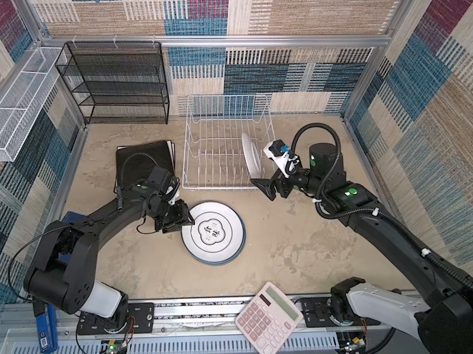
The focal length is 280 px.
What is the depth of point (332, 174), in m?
0.570
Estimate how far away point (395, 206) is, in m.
0.974
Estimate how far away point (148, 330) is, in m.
0.728
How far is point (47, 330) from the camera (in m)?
0.706
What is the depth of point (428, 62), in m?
0.806
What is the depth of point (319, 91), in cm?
117.6
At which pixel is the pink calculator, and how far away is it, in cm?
(272, 323), 72.1 cm
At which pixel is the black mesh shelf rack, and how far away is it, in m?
(100, 78), 1.107 m
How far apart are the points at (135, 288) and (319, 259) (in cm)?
56.1
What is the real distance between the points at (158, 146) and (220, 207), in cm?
35.3
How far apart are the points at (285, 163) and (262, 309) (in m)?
0.408
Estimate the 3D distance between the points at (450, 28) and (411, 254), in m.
0.640
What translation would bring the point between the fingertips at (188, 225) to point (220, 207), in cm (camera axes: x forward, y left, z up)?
5.0, -10.3, 4.4
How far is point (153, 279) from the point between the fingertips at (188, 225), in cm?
18.3
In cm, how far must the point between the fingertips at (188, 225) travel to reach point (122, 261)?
22.8
